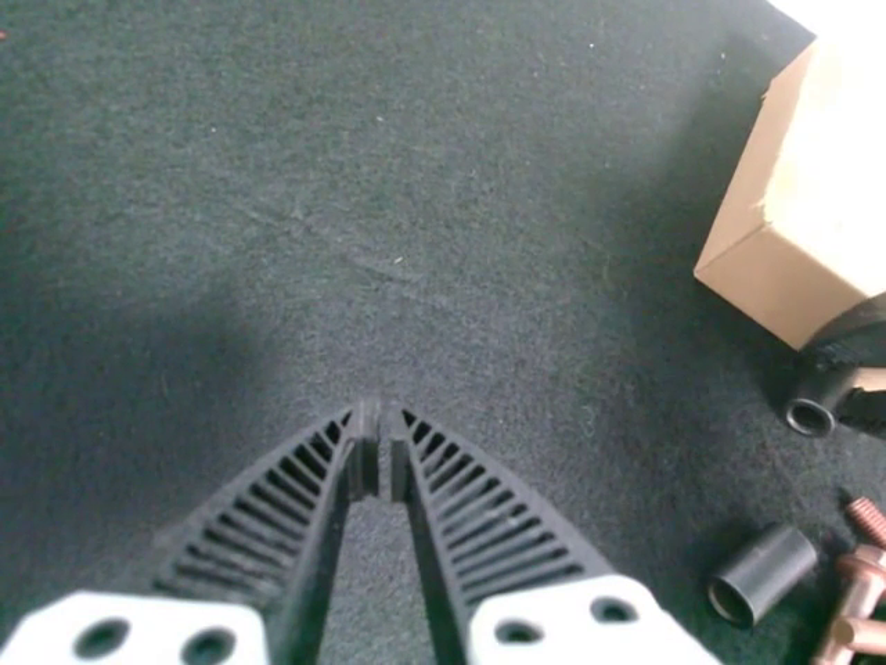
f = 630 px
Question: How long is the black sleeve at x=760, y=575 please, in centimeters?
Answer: About 3.8 centimeters

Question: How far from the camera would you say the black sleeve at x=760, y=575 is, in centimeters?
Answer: About 18.5 centimeters

